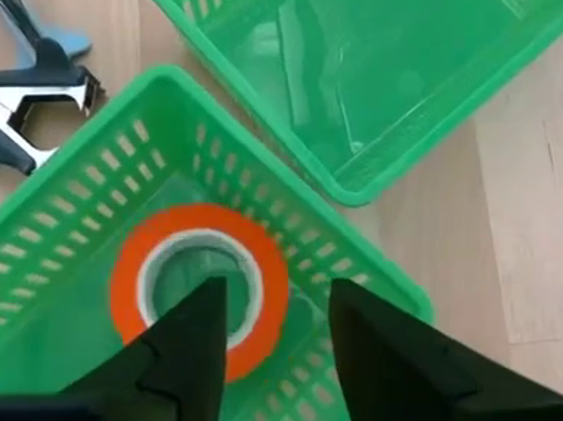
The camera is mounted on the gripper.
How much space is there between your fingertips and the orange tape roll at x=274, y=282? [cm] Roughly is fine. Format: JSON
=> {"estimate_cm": 6}
